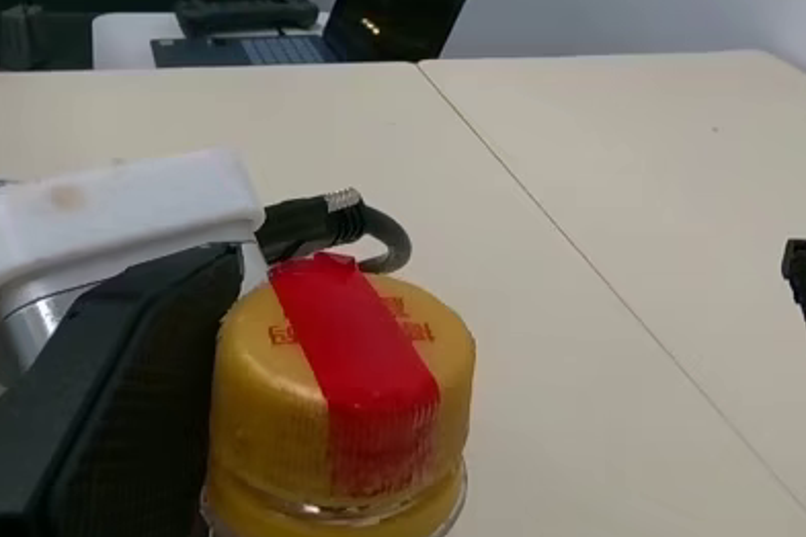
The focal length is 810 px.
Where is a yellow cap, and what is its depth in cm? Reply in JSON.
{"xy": [343, 380], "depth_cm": 7.9}
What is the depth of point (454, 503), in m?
0.089
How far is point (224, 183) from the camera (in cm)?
12.1
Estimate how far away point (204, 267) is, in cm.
8.0
